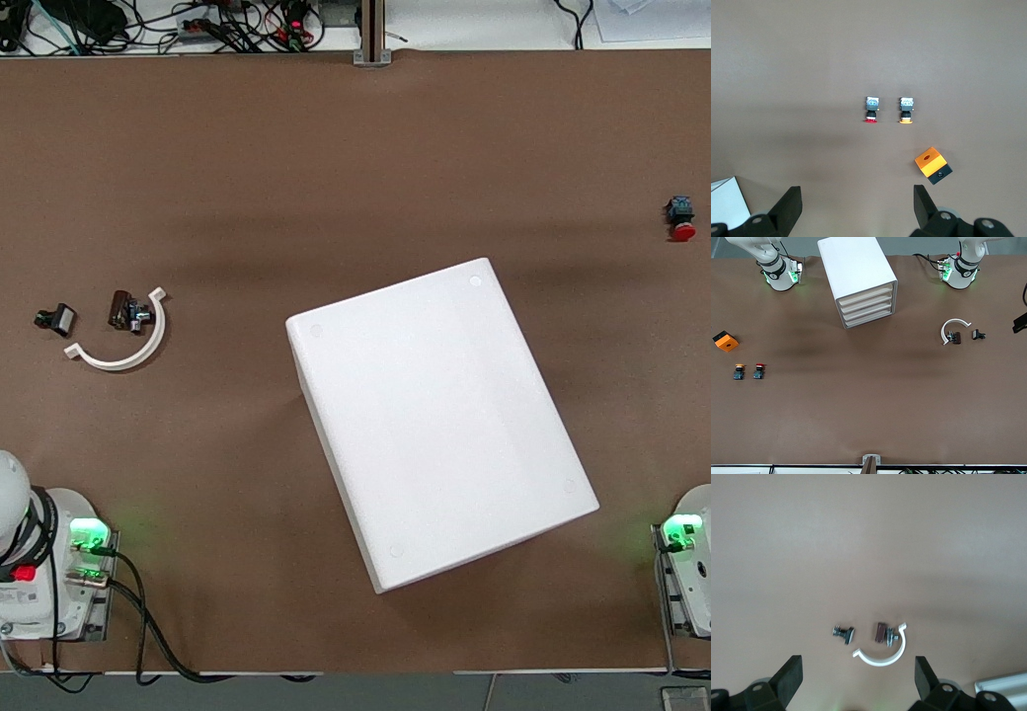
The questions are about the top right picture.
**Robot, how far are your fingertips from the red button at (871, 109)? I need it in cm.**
40.6 cm

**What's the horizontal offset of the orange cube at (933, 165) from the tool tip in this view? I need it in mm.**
right by 193 mm

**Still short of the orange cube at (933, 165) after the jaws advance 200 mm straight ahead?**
yes

